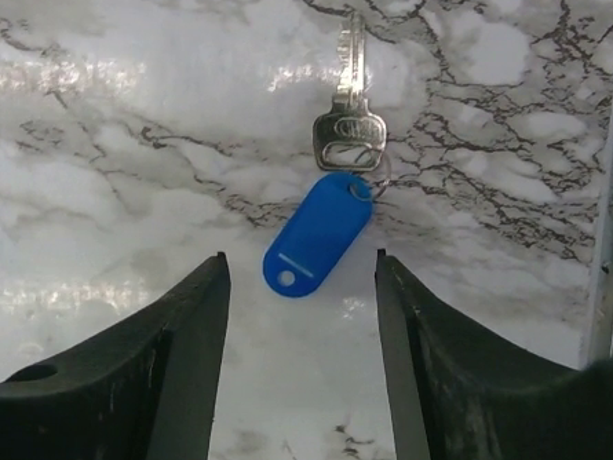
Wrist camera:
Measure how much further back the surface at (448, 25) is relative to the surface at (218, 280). 40 millimeters
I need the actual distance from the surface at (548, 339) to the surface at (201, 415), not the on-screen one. 138 millimeters
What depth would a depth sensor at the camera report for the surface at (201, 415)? 117 millimeters
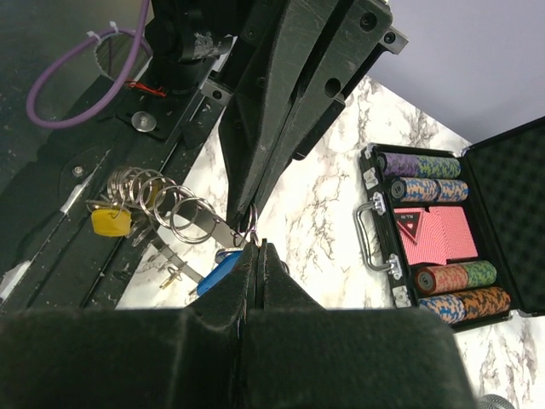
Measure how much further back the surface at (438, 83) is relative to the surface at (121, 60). 212 millimeters
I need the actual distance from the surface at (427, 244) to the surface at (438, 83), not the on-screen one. 350 millimeters
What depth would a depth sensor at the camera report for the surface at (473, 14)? 543 millimeters
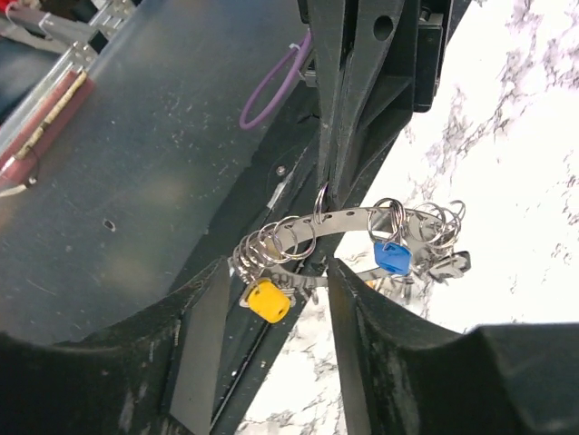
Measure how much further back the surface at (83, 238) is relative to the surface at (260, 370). 114 millimeters
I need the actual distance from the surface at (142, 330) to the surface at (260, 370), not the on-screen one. 315 millimeters
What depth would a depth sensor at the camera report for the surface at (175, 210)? 461 millimeters
